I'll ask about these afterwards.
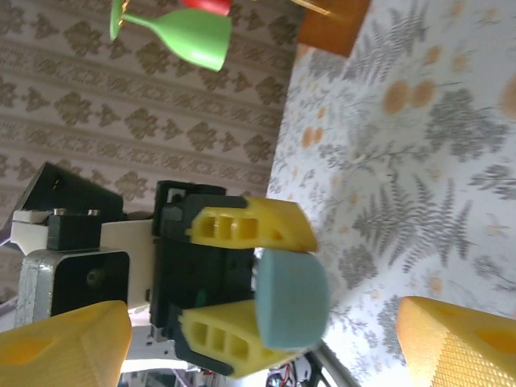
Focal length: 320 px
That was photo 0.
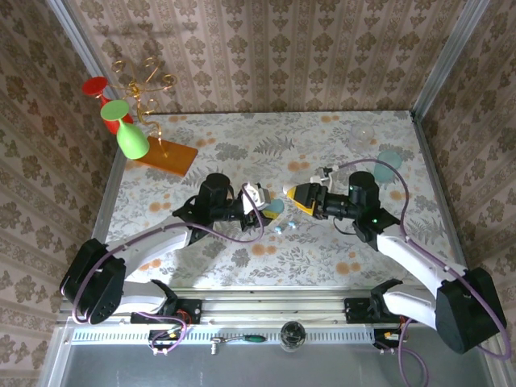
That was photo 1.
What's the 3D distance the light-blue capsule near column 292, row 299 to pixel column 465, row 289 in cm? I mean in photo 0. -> I'd say 20.4cm.
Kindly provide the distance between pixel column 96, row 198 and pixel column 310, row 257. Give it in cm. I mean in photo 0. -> They're about 17.7cm apart.
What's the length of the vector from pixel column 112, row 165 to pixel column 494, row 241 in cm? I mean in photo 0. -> Roughly 68.6cm.
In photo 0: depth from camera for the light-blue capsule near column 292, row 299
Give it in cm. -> It's about 12.1cm away.
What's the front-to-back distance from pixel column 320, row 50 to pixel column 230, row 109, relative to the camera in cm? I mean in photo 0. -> 17.2cm farther.
